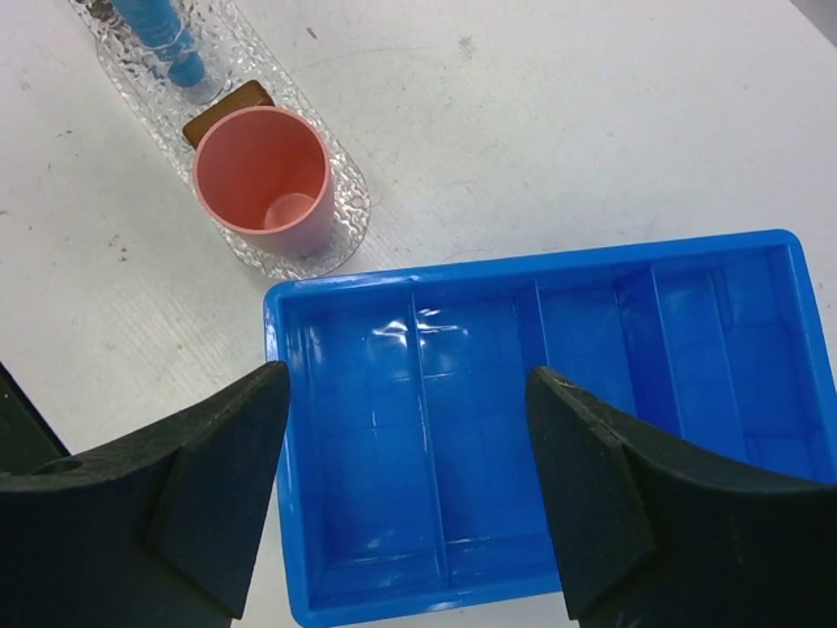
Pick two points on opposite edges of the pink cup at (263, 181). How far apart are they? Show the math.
Actual size ≈ 8.4 cm
Opposite edges: (263, 106), (263, 250)
Size in the image = 250 − 106 = 144 px
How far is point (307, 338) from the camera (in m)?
0.383
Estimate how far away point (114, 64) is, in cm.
41.3
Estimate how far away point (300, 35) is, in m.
0.425
